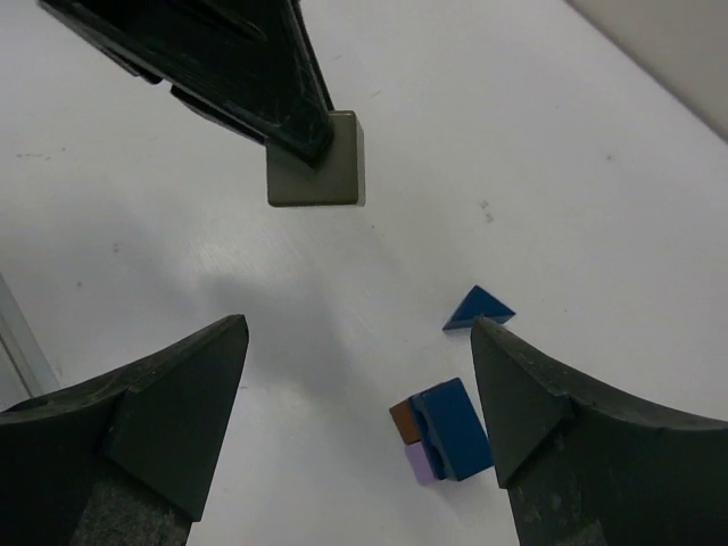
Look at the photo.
To swap the dark blue block seen at 453,437 and the small grey block seen at 332,181, which way should someone at the camera slide the small grey block seen at 332,181, left or right?
right
Which way does the small grey block seen at 332,181 slide in the picture if it's pulled toward the dark blue block seen at 453,437, right or left?
right
Zoomed in at the top of this image and scrolling down, which of the small grey block seen at 332,181 or the dark blue block seen at 453,437 comes into view first?
the small grey block
